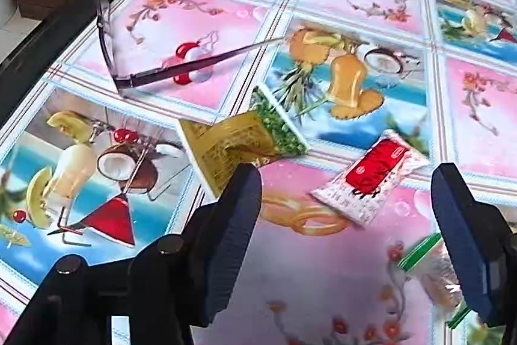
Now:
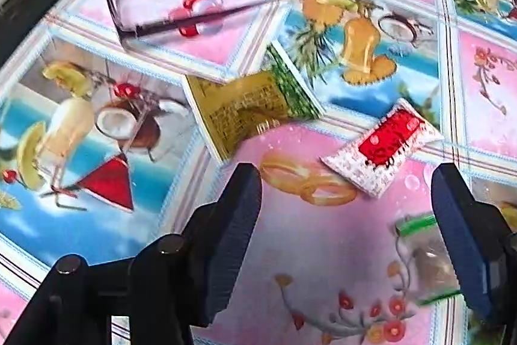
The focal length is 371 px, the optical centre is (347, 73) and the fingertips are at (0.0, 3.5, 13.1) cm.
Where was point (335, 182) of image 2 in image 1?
[325, 212]
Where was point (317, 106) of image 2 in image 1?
[303, 142]
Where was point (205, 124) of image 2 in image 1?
[198, 164]
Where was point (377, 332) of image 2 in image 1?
out of view
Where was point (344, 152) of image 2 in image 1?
[332, 184]
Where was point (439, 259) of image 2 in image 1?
[434, 282]
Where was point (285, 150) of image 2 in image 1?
[276, 185]
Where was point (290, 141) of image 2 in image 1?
[279, 176]
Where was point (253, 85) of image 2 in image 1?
[239, 125]
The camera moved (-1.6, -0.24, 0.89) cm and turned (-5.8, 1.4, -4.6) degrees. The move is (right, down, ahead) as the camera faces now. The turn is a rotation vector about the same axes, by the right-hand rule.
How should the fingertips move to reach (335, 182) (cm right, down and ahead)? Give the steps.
Same point in image 1: (325, 212)
Lens distortion: small
With the camera's turn undone = (325, 212) rotated by (5.8, -1.4, 4.6) degrees = (307, 168)
Disparity in x = 307 - 335 = -28 px
Pixels from centre = 307 - 347 = -40 px
Depth = (focal length * move right - pixels from centre * move ahead) / disparity = (371 * (-1.6) - (-40) * 0.89) / (-28) = (-593.6 - (-35.6)) / (-28) = -558 / (-28) = 19.9 cm
Right of the camera: about -0.6 cm
Down from the camera: about 6.0 cm
Offset = (right, down, depth) - fingertips = (-0.6, 6.0, 19.9) - (0.0, 3.5, 13.1) = (-0.6, 2.5, 6.8) cm
Between the fingers? no
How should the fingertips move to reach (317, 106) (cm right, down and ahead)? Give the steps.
Same point in image 1: (303, 142)
Lens distortion: small
With the camera's turn undone = (303, 142) rotated by (5.8, -1.4, 4.6) degrees = (291, 100)
Disparity in x = 291 - 317 = -26 px
Pixels from centre = 291 - 347 = -56 px
Depth = (focal length * move right - pixels from centre * move ahead) / disparity = (371 * (-1.6) - (-56) * 0.89) / (-26) = (-593.6 - (-49.84)) / (-26) = -543.76 / (-26) = 20.9 cm
Right of the camera = (x - centre x) * depth / focal length = (317 - 347) * 20.9 / 371 = -1.7 cm
Down from the camera = (y - centre y) * depth / focal length = (106 - 73) * 20.9 / 371 = 1.9 cm
Offset = (right, down, depth) - fingertips = (-1.7, 1.9, 20.9) - (0.0, 3.5, 13.1) = (-1.7, -1.6, 7.8) cm
Between the fingers? no
